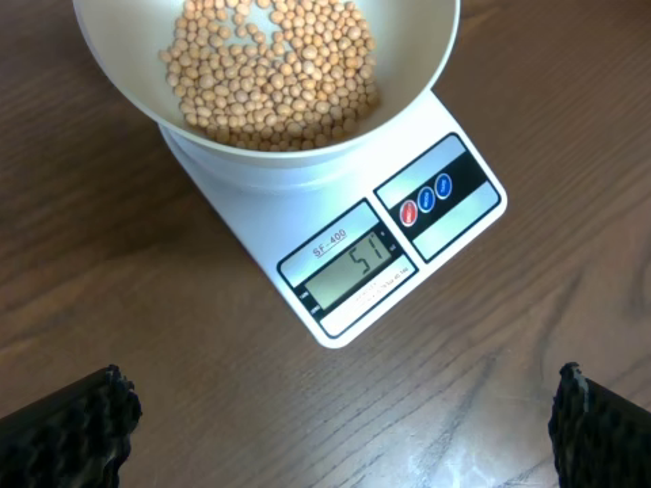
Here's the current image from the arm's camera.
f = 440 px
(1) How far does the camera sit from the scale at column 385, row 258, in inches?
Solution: Approximately 10.3 in.
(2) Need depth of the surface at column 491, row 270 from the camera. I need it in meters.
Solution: The camera is 0.283 m from the surface at column 491, row 270.
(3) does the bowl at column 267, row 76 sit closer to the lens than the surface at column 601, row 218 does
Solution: yes
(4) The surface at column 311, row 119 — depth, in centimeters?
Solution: Around 24.0 cm.
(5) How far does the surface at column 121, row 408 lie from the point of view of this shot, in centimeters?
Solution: Its depth is about 9.6 cm.
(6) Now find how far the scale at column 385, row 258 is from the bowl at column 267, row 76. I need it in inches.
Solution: roughly 4.8 in
